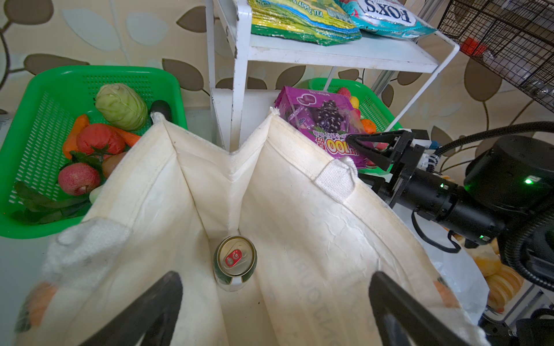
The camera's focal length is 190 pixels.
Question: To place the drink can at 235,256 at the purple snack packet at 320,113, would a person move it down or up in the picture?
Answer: Up

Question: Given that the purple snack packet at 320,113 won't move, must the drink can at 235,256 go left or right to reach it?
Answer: Right

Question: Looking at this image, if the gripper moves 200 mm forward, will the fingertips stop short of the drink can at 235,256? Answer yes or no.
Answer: No

